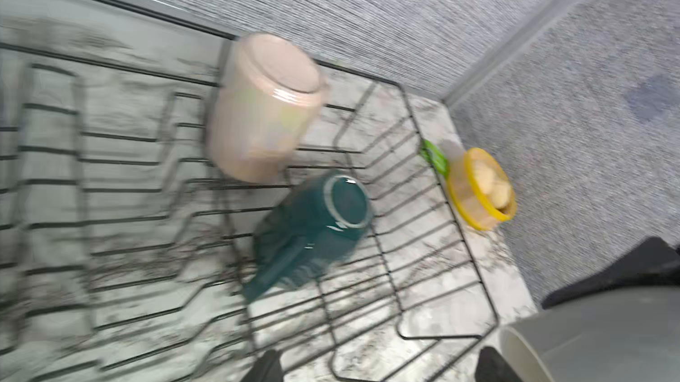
If the next step is backing off from the dark teal mug @ x=311, y=230, which way, right or left in the camera image, should the gripper head?
Answer: right
If I add a logo on one half, which half keeps it off the part of the dish rack @ x=98, y=333, right or left?
Answer: right
